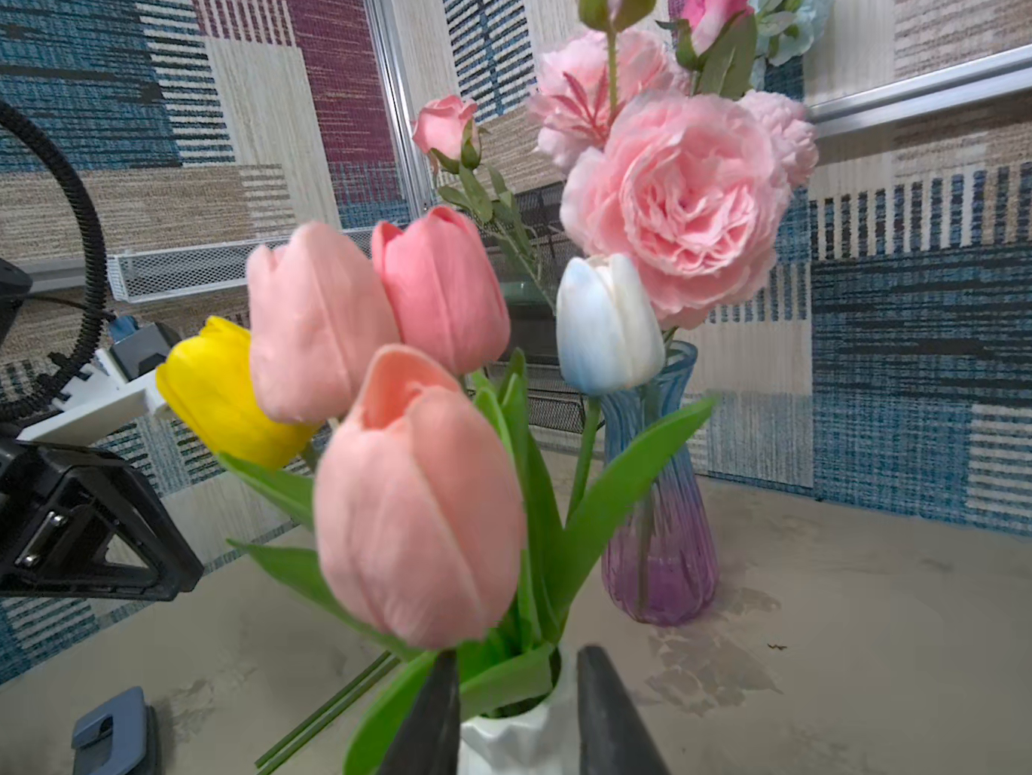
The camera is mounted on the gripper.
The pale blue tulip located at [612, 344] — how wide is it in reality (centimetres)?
3.1cm

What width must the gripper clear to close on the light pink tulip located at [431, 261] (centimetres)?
2.8cm

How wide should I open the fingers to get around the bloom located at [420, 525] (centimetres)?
3.5cm

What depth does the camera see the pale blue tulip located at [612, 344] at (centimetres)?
15.8cm

